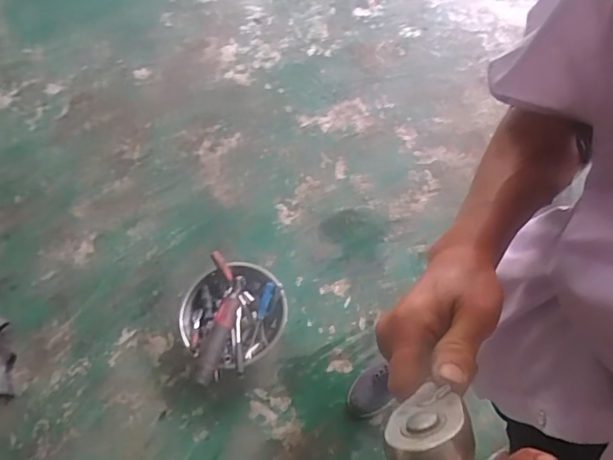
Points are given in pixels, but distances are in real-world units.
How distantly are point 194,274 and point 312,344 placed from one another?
1.367 feet

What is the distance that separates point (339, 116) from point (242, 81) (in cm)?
34.4

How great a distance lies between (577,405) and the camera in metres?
0.388

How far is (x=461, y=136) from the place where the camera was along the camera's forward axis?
1543 millimetres

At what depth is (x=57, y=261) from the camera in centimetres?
149.1

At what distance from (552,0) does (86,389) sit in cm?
129.1

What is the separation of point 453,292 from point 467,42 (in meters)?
1.598

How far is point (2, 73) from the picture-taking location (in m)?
1.834

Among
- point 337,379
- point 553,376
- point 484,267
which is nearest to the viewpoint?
point 484,267

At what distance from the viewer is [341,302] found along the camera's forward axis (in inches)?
53.69

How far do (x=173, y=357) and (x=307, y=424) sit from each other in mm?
384

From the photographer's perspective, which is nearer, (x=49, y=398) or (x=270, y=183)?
(x=49, y=398)

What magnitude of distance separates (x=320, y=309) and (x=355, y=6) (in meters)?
1.092

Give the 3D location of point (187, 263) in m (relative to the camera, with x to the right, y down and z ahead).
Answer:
(-0.334, 0.095, 1.473)

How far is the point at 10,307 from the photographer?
151.3cm

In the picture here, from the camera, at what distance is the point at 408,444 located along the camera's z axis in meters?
0.218

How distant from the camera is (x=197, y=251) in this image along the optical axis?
146.8 centimetres

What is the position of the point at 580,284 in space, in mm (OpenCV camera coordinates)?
(179, 36, 310)

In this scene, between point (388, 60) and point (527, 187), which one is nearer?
point (527, 187)

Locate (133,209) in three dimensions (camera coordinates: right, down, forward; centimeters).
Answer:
(-50.0, -5.9, 152.9)

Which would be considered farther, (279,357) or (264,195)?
(264,195)

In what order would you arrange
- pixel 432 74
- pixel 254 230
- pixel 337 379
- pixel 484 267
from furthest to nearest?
pixel 432 74 → pixel 254 230 → pixel 337 379 → pixel 484 267

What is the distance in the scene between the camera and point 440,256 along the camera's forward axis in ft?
1.166
